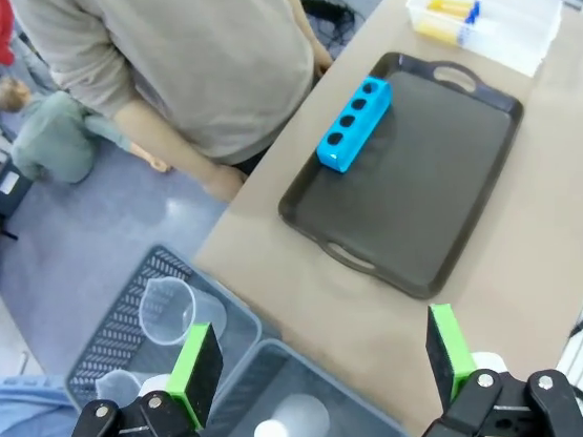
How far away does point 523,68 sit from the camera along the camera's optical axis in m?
0.59

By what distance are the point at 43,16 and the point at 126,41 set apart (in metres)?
0.14

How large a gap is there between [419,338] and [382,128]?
13.92 inches

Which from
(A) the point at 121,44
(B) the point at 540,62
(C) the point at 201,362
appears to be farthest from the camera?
(B) the point at 540,62

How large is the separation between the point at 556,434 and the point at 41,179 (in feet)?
9.62

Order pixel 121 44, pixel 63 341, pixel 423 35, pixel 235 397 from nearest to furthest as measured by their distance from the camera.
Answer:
pixel 235 397 → pixel 121 44 → pixel 423 35 → pixel 63 341

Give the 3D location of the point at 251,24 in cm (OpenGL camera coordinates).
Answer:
(-6.7, 32.8, -58.8)

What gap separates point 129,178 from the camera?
2027 millimetres

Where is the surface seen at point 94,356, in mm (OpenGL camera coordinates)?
(-316, -222, -529)

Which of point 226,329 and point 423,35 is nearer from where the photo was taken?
point 226,329

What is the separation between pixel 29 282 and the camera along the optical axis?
2.01 meters

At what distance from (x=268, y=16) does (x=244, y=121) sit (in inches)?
7.99

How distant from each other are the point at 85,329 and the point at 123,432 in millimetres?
2032

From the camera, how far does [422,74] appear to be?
2.149 ft

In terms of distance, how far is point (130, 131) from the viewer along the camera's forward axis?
62.8cm

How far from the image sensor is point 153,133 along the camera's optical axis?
644mm

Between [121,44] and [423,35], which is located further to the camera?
[423,35]

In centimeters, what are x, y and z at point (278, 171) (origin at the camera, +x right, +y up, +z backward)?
(-2.2, 8.2, -67.1)

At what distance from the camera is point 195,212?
180.5cm

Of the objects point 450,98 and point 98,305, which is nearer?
point 450,98

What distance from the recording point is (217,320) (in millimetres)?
559

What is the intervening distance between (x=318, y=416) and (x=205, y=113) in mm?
529

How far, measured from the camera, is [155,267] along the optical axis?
0.56m
